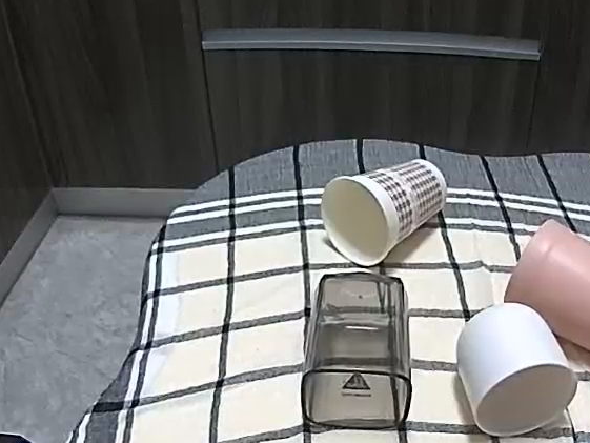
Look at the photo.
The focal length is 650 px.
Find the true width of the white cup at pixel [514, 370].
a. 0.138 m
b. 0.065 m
b.
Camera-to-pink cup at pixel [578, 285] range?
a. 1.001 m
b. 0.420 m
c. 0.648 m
b.
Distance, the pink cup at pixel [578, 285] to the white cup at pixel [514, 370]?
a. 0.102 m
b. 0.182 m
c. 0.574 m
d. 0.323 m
a.
